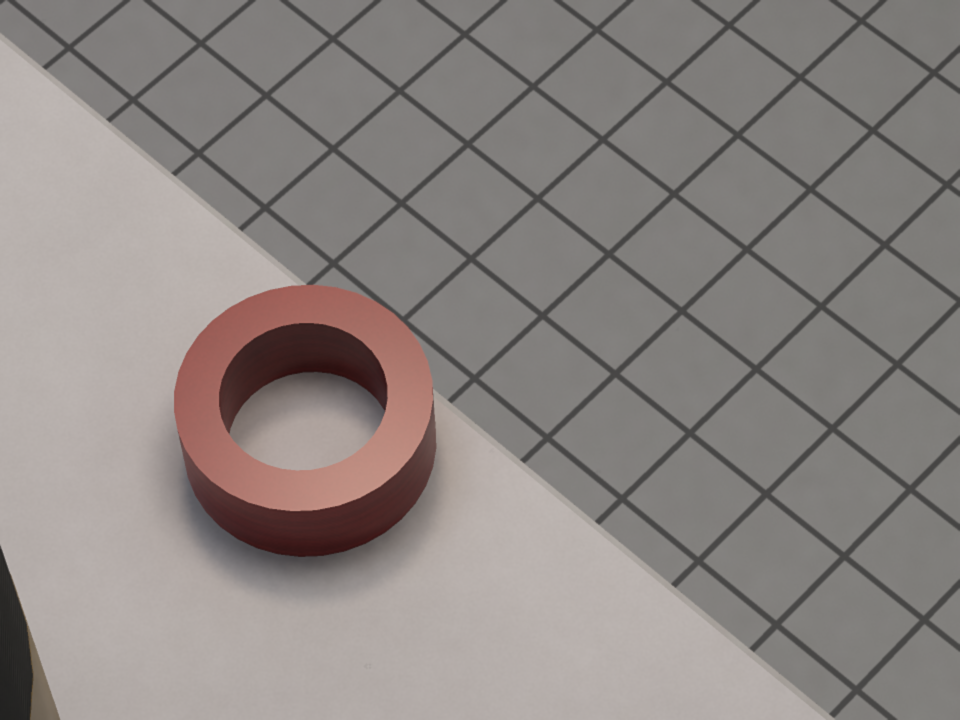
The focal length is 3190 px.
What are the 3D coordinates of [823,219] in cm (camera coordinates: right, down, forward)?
(17.3, -7.1, 160.9)

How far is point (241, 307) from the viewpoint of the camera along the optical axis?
613 mm

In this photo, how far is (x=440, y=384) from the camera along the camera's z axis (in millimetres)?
1566

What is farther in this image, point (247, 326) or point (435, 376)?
point (435, 376)

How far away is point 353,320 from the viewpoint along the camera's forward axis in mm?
611

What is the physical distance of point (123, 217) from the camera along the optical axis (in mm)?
646

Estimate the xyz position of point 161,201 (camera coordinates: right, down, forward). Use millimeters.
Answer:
(-65, -32, 648)

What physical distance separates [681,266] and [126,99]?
30.3 centimetres

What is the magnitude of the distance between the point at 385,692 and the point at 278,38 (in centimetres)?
110.9

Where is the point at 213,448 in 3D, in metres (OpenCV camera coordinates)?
(-0.050, 0.017, 0.597)

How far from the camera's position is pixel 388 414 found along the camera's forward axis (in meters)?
0.60

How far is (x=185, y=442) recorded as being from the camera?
598 mm

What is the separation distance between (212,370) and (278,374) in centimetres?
2.2

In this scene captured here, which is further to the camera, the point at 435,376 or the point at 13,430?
the point at 435,376

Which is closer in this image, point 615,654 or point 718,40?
point 615,654

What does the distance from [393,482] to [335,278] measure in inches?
39.62

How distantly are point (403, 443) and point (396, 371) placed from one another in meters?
0.02

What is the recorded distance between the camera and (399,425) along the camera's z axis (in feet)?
1.97

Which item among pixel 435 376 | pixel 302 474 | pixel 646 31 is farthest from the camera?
pixel 646 31

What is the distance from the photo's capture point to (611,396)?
5.121 feet

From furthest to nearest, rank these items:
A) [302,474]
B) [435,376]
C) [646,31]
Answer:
[646,31] > [435,376] > [302,474]

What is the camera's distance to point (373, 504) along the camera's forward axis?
597mm

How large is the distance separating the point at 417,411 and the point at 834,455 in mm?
960
